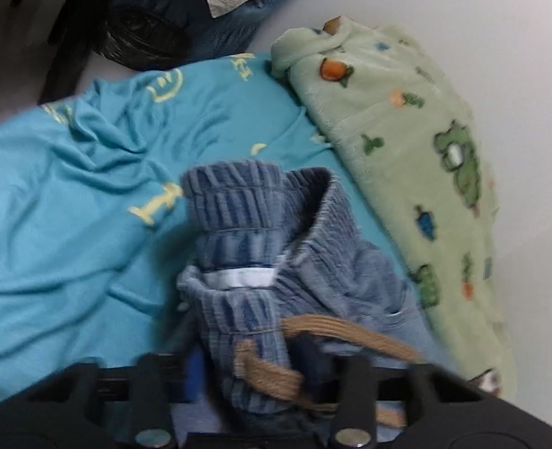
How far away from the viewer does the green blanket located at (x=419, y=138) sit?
The camera is 52.8 centimeters from the green blanket located at (x=419, y=138).

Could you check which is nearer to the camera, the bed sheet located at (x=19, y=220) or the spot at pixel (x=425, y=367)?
The spot at pixel (x=425, y=367) is nearer the lens.

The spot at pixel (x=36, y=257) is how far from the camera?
Roughly 14.0 centimeters from the viewpoint.

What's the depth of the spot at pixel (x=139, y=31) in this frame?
61.4 centimeters, roughly.

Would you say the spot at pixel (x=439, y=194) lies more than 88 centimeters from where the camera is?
no

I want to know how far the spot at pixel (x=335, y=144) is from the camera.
Looks like 50.2 centimeters.

